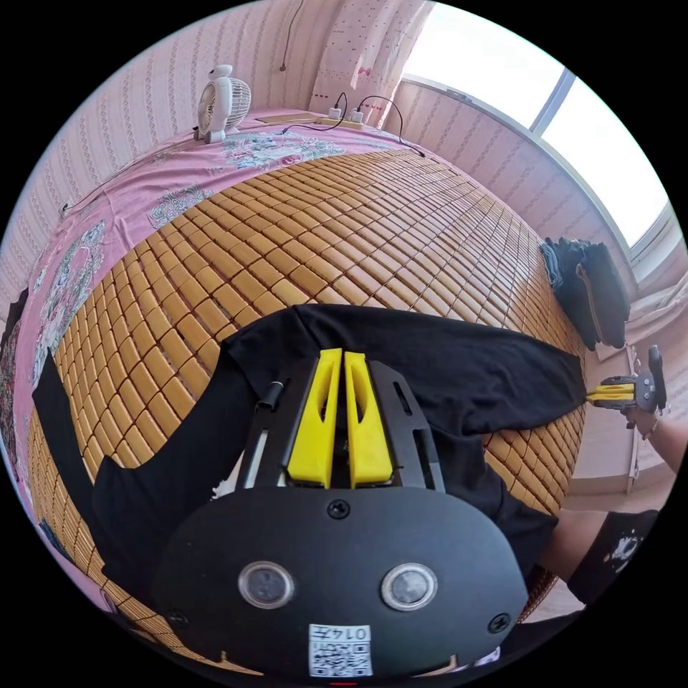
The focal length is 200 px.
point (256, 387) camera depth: 16.2 cm
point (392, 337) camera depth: 20.7 cm
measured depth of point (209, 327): 18.9 cm
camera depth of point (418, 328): 21.5 cm
